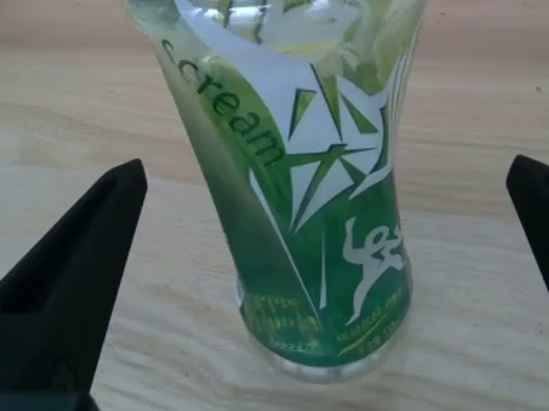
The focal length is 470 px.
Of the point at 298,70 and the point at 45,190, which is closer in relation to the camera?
the point at 298,70

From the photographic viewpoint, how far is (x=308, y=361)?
0.571 feet

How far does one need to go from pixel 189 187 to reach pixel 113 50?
8.31 inches

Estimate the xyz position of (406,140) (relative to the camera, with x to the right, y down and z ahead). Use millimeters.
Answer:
(80, -39, 278)

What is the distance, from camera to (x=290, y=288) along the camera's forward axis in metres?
0.142

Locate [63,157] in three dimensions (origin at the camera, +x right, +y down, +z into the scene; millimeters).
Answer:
(-144, -33, 325)

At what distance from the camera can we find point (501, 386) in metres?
0.177

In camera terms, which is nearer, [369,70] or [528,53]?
[369,70]

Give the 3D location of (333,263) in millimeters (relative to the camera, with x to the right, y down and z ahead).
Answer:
(17, 17, 132)

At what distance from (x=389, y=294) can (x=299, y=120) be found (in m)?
0.090

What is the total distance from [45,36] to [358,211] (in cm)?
46.1

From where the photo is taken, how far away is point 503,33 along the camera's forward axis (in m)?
0.337

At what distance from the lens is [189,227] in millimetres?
260

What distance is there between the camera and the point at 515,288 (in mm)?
203

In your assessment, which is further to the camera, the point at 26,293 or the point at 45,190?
the point at 45,190

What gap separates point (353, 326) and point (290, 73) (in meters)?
0.100

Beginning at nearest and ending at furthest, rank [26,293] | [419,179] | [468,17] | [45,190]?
[26,293] → [419,179] → [45,190] → [468,17]

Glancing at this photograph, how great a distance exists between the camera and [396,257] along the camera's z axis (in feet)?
0.497

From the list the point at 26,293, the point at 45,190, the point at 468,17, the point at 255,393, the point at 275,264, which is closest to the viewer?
the point at 26,293

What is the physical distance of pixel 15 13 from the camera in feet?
1.736

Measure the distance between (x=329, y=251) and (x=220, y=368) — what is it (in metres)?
0.101

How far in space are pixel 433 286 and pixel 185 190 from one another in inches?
5.94

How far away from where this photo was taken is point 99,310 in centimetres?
9.5
